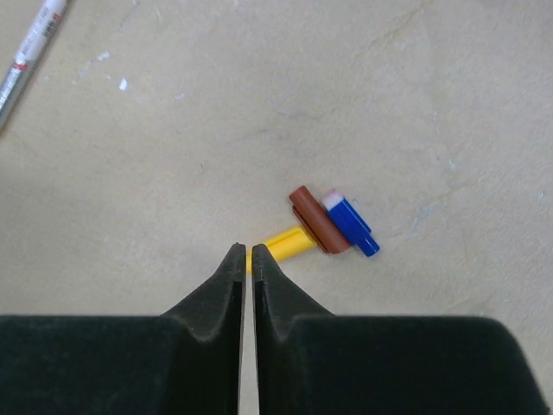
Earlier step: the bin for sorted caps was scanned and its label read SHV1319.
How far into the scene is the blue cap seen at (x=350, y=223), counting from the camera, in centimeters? 20.1 centimeters.
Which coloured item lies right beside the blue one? The brown one
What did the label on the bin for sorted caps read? SHV1319
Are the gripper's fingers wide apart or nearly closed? The two fingers are nearly closed, with only a narrow gap between their tips.
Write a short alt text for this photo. Robot gripper above small coloured caps on a pale surface
